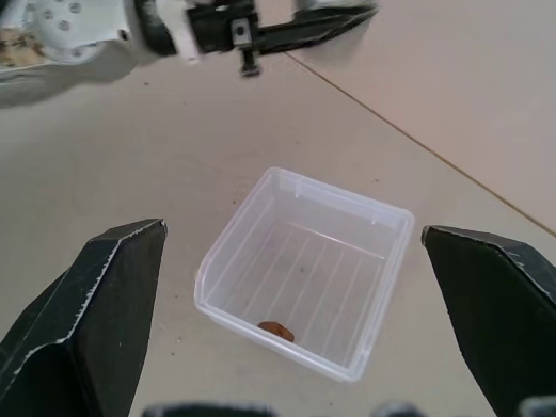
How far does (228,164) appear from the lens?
0.37 meters

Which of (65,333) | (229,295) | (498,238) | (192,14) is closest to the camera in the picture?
(65,333)

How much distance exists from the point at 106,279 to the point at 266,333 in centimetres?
19.2

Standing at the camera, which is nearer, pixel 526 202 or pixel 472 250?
pixel 472 250

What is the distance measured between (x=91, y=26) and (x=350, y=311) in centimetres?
23.7

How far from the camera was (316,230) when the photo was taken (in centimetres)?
32.5

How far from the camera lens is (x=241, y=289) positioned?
0.972ft

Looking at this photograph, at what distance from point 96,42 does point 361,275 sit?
0.744 feet

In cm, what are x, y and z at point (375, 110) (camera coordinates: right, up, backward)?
(9.7, 9.9, -42.3)

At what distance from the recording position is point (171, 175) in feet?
1.19

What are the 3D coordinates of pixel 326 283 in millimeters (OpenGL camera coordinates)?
(33, -52, -295)

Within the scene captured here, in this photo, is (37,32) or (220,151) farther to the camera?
(220,151)

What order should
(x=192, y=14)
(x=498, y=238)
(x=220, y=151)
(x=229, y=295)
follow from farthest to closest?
(x=220, y=151)
(x=229, y=295)
(x=192, y=14)
(x=498, y=238)

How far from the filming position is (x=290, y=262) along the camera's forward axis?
0.31 metres

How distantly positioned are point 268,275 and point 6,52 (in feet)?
0.72

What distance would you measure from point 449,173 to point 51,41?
1.040ft

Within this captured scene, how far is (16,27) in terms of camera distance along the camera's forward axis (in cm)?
23.2

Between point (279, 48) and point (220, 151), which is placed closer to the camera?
point (279, 48)

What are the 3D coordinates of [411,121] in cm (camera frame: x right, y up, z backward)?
(13.0, 8.6, -41.2)

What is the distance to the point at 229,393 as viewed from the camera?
0.802 feet

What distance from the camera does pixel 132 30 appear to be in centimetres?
23.3

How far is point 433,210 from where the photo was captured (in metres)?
0.34
